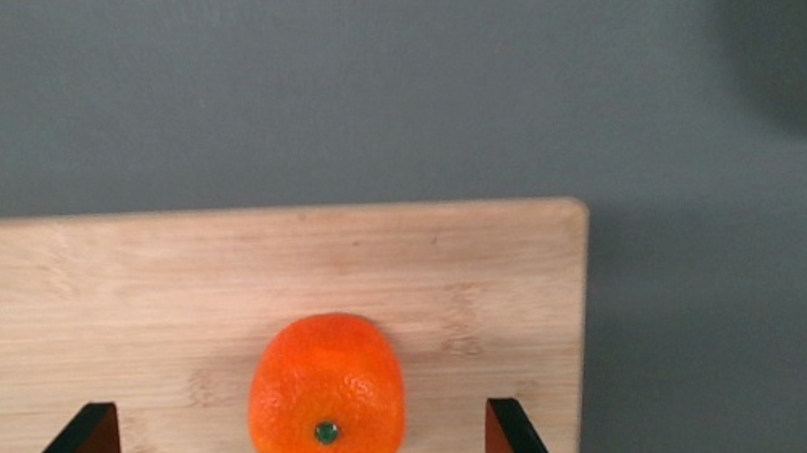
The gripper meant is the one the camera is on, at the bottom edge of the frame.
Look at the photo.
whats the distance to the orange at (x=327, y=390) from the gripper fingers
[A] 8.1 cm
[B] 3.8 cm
[A]
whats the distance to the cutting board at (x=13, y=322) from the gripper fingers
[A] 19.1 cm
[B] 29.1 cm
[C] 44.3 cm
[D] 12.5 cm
[A]
